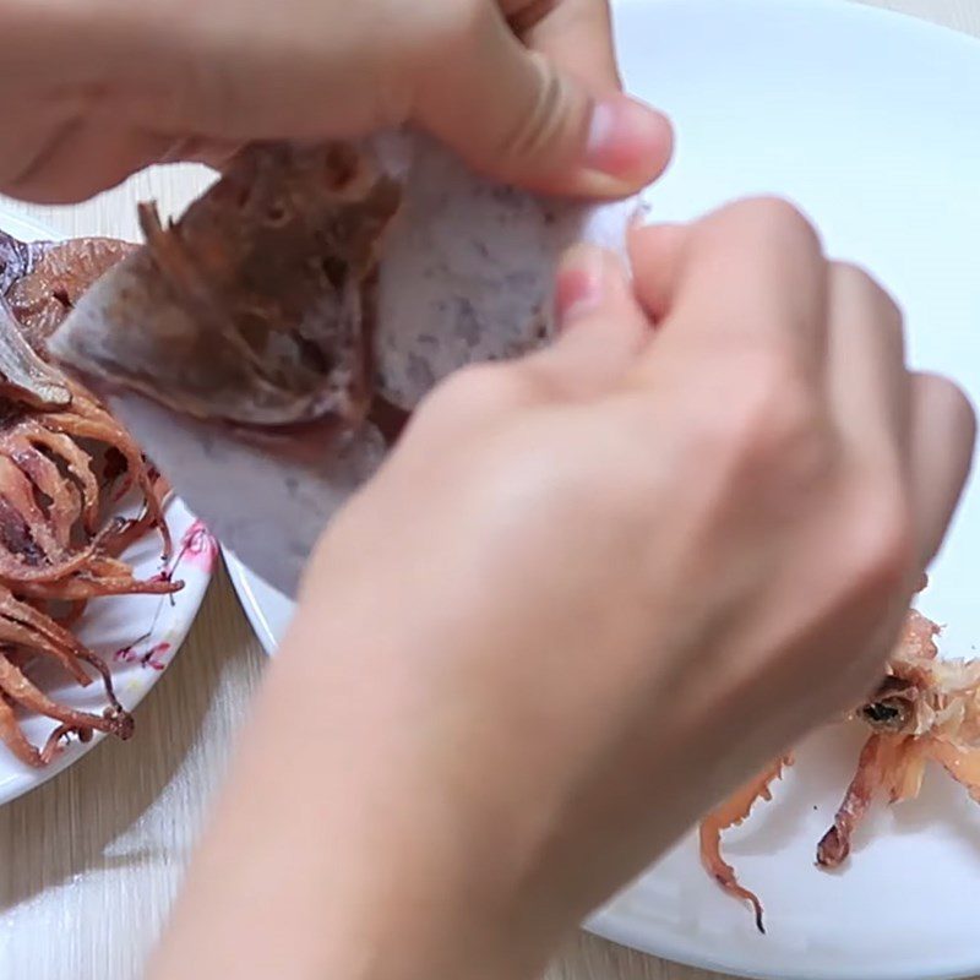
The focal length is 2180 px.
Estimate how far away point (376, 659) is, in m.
0.34
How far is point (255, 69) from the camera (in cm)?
40.4
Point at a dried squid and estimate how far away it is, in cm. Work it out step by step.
Position in the image: (315, 320)
Edge pixels: (134, 428), (633, 202)
Size in the image = √((633 − 134)² + (428 − 202)²) = 548 px
Actual size ≈ 10.5 cm
Depth = focal length × actual size / size in the image = 2180 × 10.5 / 548 = 41.8 cm
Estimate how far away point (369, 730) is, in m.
0.33
